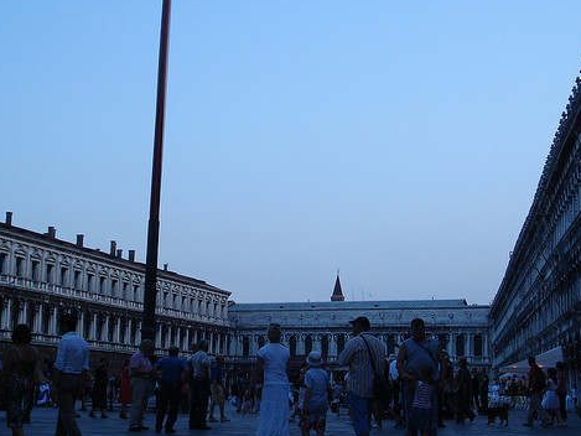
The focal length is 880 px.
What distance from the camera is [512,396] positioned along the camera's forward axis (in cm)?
3996

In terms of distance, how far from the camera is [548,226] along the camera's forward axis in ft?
181

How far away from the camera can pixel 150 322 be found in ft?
51.4

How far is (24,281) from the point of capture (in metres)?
67.2

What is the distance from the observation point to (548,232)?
5515 centimetres

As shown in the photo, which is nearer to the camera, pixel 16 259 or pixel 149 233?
pixel 149 233

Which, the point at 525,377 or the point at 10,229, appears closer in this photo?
the point at 525,377

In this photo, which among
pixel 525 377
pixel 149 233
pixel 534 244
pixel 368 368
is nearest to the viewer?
pixel 368 368

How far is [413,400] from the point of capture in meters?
10.9

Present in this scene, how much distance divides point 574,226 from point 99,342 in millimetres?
47482

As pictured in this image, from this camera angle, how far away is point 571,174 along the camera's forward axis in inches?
1737

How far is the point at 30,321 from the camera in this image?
6718 cm

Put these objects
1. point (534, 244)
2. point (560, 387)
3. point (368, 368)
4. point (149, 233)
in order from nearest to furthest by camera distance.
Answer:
point (368, 368)
point (149, 233)
point (560, 387)
point (534, 244)

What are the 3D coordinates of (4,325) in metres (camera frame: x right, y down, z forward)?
(-20.62, 7.72, 64.24)

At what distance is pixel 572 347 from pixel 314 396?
1373 inches

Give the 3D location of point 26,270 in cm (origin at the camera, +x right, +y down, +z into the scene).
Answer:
(-2009, 401, 6780)

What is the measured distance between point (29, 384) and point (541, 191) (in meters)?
48.4

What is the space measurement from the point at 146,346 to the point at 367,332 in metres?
5.73

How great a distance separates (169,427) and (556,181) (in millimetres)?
38516

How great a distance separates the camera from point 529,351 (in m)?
68.1

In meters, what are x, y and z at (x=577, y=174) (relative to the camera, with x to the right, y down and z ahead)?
(13.86, -2.12, 42.02)

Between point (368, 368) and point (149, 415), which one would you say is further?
point (149, 415)

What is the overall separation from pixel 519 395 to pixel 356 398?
33763mm
